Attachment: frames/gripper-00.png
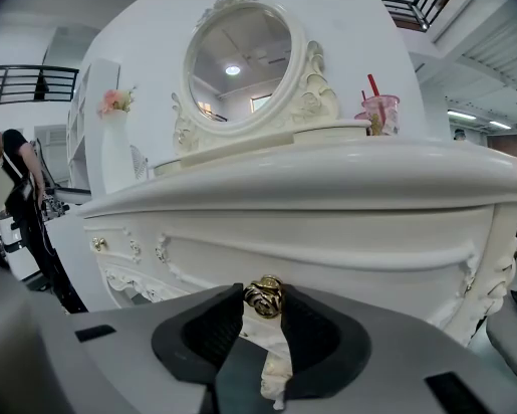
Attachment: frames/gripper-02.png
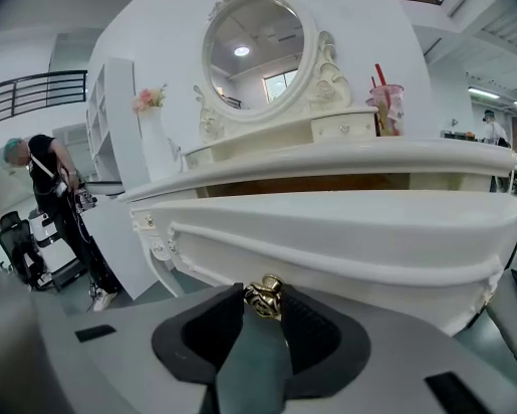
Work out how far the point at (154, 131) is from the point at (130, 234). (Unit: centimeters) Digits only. 92.0
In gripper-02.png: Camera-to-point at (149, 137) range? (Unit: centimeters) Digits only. 39.7
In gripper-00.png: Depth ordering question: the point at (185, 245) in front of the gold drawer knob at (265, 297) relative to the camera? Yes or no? no
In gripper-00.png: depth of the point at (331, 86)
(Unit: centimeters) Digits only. 36.1
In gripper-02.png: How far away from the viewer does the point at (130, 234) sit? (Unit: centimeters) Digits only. 91.3
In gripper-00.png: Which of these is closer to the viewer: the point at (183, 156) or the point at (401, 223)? point at (401, 223)
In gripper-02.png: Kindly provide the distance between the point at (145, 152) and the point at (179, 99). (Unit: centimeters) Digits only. 50.1
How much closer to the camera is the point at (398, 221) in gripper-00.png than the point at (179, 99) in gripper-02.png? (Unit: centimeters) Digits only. 61.8
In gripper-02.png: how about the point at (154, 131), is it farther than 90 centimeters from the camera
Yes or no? no
